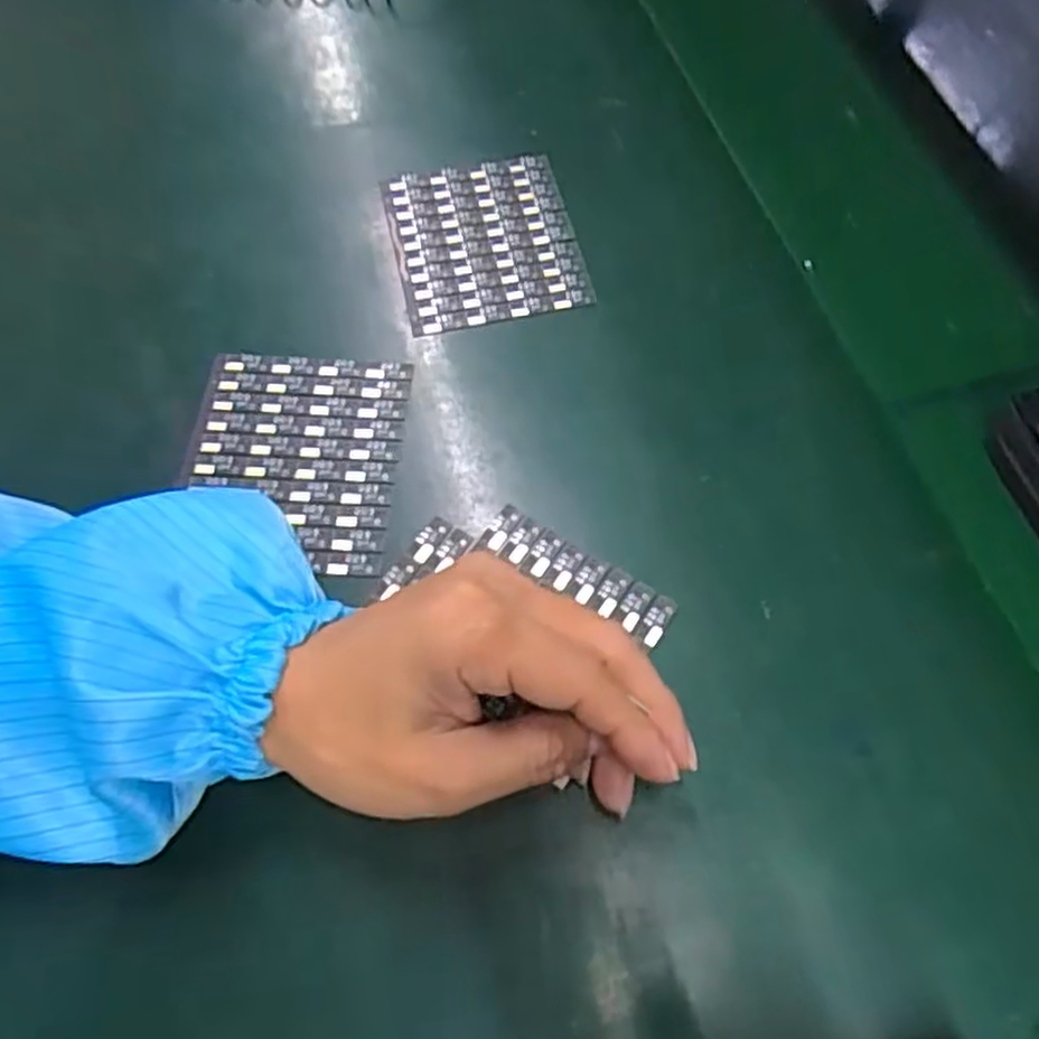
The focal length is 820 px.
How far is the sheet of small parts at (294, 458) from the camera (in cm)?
32.6
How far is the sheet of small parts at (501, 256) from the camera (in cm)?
38.6
